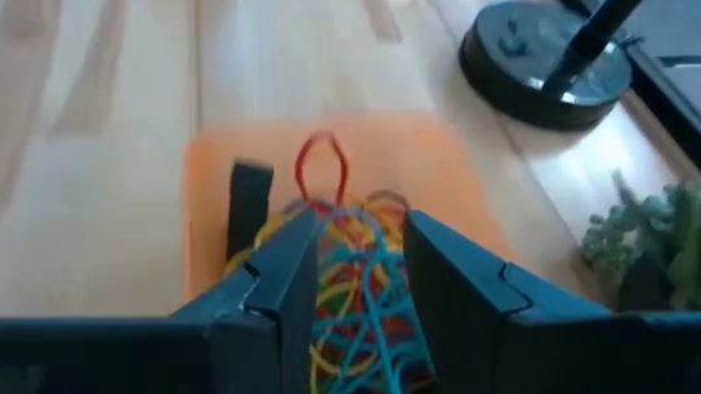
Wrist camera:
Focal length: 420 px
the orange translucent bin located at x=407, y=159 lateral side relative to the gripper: right
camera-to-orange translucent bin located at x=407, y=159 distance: 28 centimeters
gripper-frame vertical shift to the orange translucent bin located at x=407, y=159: down: 4 centimeters
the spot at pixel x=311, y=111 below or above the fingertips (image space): above
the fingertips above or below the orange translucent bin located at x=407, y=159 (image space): below
